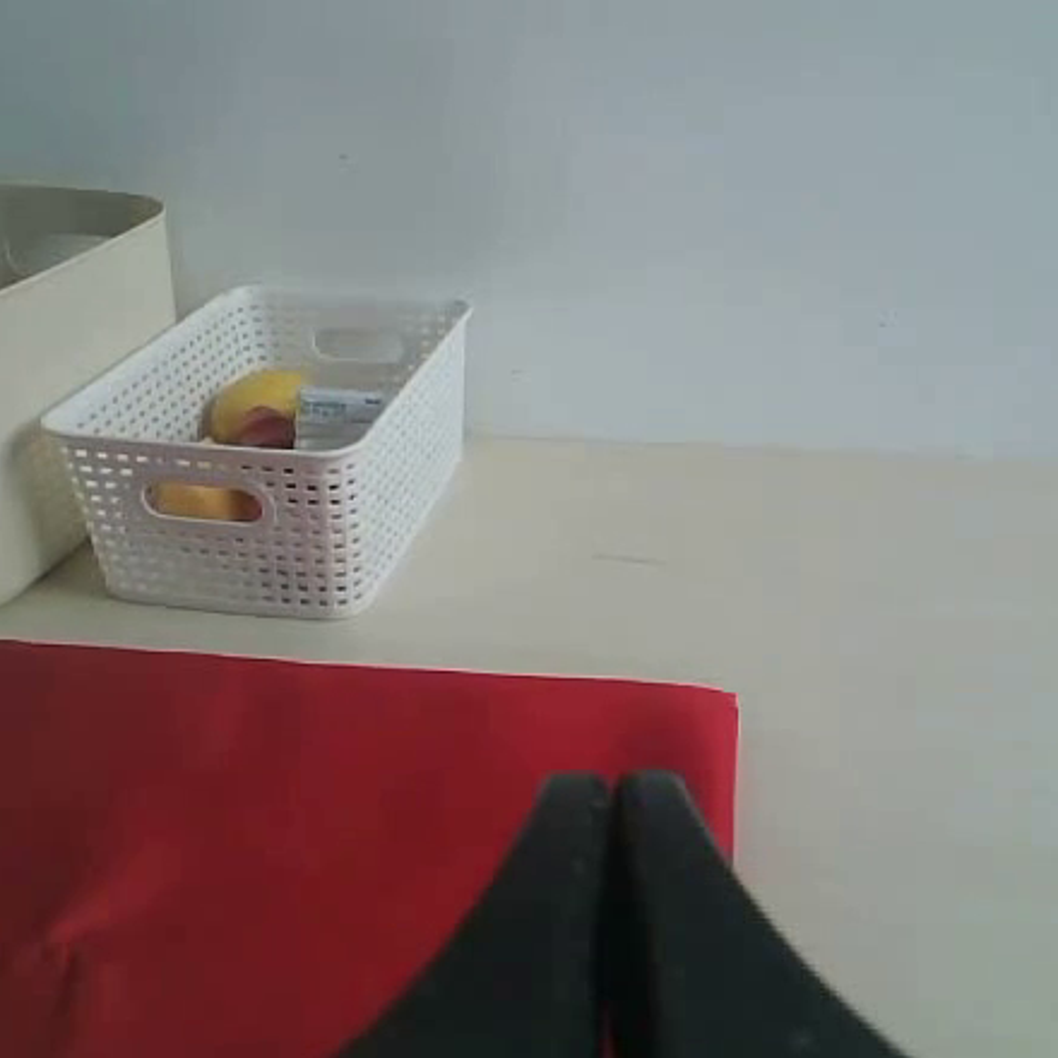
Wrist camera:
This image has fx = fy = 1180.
What's the range from the camera to the white basket near (345, 510)? No need to be exact.
20 inches.

Teleop here, how wide is the white basket near (345, 510) so I can set the jaws? No need to be exact.
8 inches.

